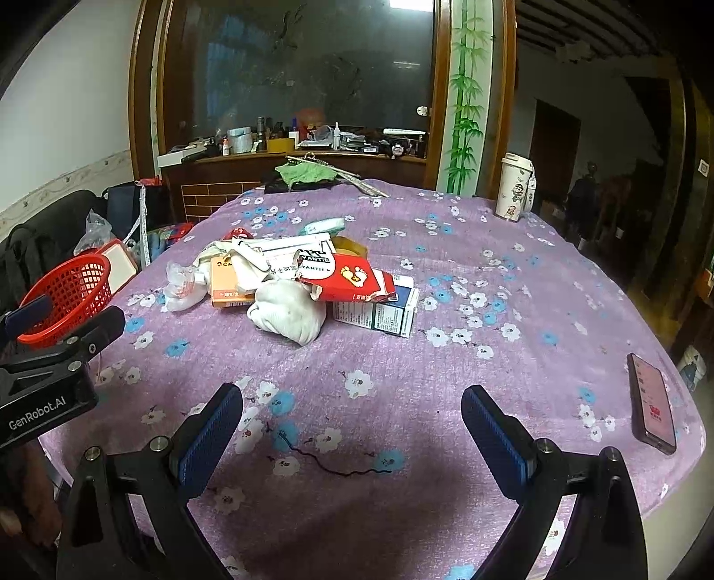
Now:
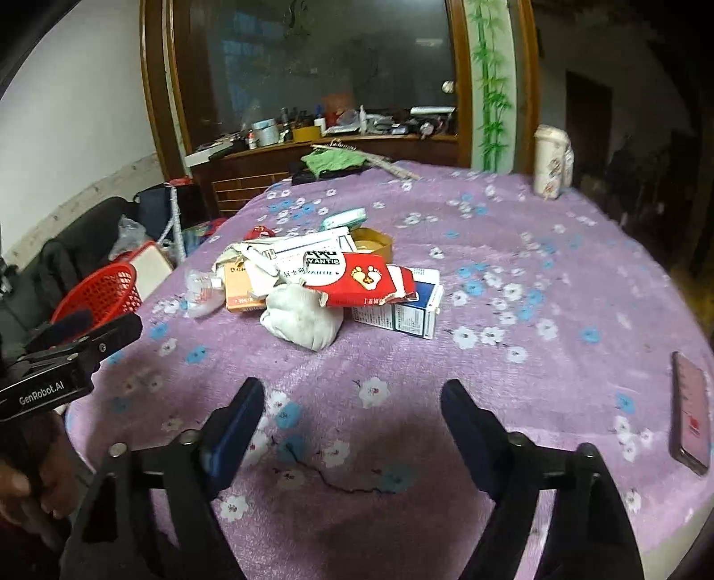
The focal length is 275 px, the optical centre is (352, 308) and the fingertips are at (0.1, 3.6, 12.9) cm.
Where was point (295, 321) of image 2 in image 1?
[285, 314]
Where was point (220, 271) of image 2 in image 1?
[203, 267]
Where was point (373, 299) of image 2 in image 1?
[360, 296]
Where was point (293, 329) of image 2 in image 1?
[283, 321]
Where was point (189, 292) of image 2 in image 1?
[171, 285]
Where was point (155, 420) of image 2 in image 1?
[134, 413]
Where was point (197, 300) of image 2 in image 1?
[177, 293]
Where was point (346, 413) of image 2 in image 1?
[334, 402]
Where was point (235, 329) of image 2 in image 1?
[216, 324]
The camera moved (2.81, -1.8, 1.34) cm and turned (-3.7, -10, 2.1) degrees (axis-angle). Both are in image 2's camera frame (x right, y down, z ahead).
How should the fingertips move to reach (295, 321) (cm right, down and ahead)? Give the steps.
Match in image 1: (285, 314)
Lens distortion: small
Corrected for the turn = (285, 314) rotated by (3.7, 10, -2.1) degrees = (334, 298)
Shift in x = 334 - 295 = 39 px
Pixels from centre = 334 - 352 = -18 px
Depth = (focal length · move right - pixels from centre · move ahead) / shift = (275 · 2.81 - (-18) · 1.34) / 39 = (772.75 - (-24.12)) / 39 = 796.87 / 39 = 20.4 cm
Right of the camera = (x - centre x) · depth / focal length = (295 - 352) · 20.4 / 275 = -4.2 cm
Down from the camera = (y - centre y) · depth / focal length = (321 - 308) · 20.4 / 275 = 1.0 cm
From the fingertips = (right, down, depth) - fingertips = (-4.2, 1.0, 20.4) - (0.1, 3.6, 12.9) = (-4.3, -2.6, 7.5) cm
Between the fingers? no
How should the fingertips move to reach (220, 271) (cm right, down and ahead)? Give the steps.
Match in image 1: (203, 267)
Lens distortion: too large to triangulate
Depth ≈ 27.6 cm
Right of the camera ≈ -14.5 cm
Down from the camera ≈ -4.0 cm
From the fingertips = (right, down, depth) - fingertips = (-14.5, -4.0, 27.6) - (0.1, 3.6, 12.9) = (-14.6, -7.6, 14.7) cm
Between the fingers? no
